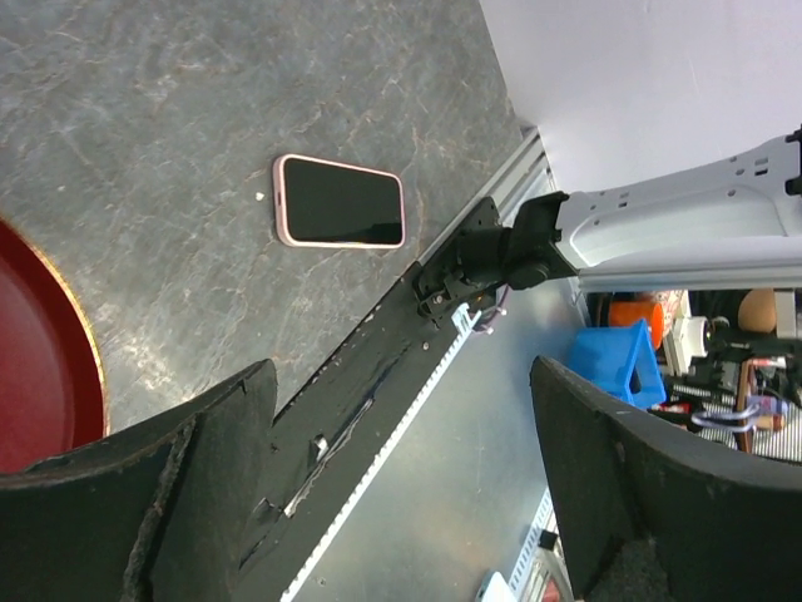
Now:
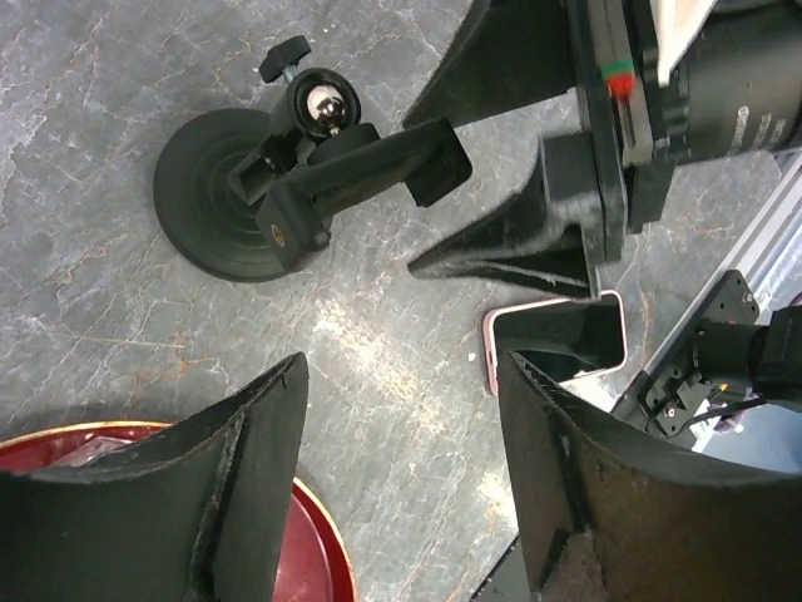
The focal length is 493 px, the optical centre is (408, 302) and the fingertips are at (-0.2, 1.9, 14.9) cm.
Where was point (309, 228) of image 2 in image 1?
out of view
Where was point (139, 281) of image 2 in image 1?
out of view
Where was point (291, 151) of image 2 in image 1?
out of view
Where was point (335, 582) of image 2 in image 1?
[77, 406]
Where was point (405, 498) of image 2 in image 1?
[176, 326]
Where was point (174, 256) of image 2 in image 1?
out of view
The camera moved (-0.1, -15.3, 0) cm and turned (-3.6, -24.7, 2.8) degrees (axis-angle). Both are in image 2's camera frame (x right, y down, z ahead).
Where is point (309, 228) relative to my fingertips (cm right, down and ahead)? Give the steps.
Match in image 1: out of view, so can't triangulate
Estimated depth ~ 14.6 cm
Right of the camera = (x - centre x) * depth / focal length = (309 - 408) * 14.6 / 493 = -2.9 cm
Down from the camera = (y - centre y) * depth / focal length = (228 - 302) * 14.6 / 493 = -2.2 cm
From the fingertips = (right, down, depth) - fingertips = (-2.9, -2.2, 14.6) - (-0.2, 1.9, 14.9) = (-2.7, -4.1, -0.3) cm
Between the fingers? no
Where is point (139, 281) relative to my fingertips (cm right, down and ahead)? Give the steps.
Match in image 1: out of view, so can't triangulate
Estimated depth ~ 29.8 cm
Right of the camera = (x - centre x) * depth / focal length = (139 - 408) * 29.8 / 493 = -16.3 cm
Down from the camera = (y - centre y) * depth / focal length = (281 - 302) * 29.8 / 493 = -1.3 cm
From the fingertips = (right, down, depth) - fingertips = (-16.3, -1.3, 29.8) - (-0.2, 1.9, 14.9) = (-16.1, -3.2, 14.9) cm
Between the fingers? no
